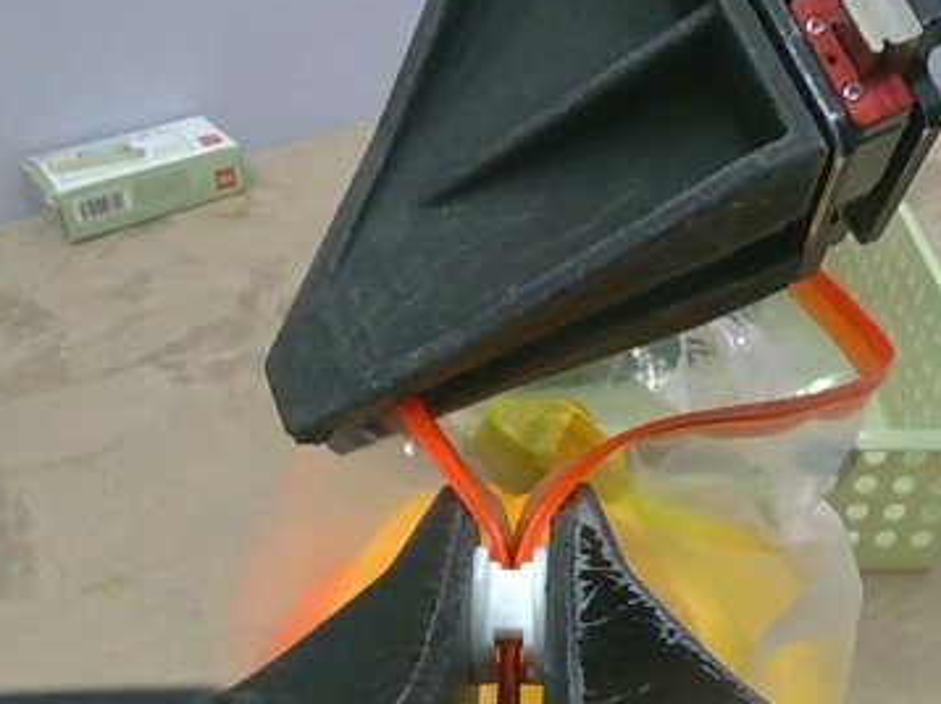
* **end effector tip to the pale green basket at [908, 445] distance:** 0.241 meters
